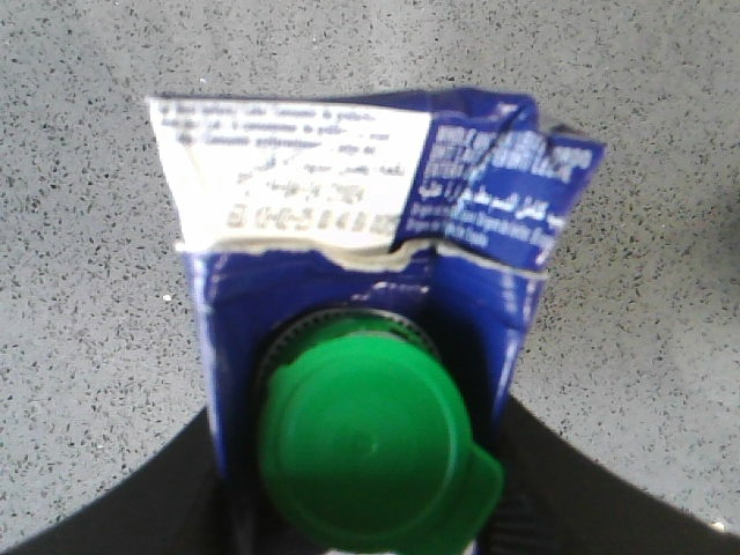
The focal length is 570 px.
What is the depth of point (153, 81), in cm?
29.2
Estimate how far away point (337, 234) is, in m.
0.08
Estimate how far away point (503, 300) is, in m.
0.08
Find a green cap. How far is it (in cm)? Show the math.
Location: (374, 467)
Edge pixels: (259, 433), (475, 443)
Size in the image = sqrt((475 - 259)**2 + (443 - 433)**2) = 216 px
Actual size ~ 3.0 cm
Depth = focal length * actual size / size in the image = 570 * 3.0 / 216 = 7.9 cm
